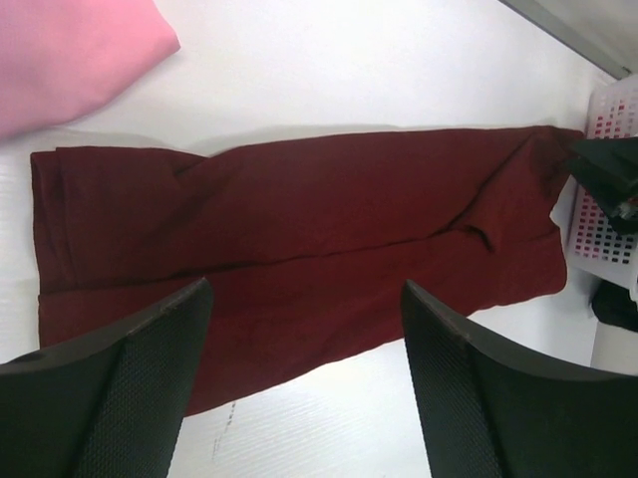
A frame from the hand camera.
**What's the spacing between the jaw tips and the maroon cloth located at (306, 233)?**
15.9 centimetres

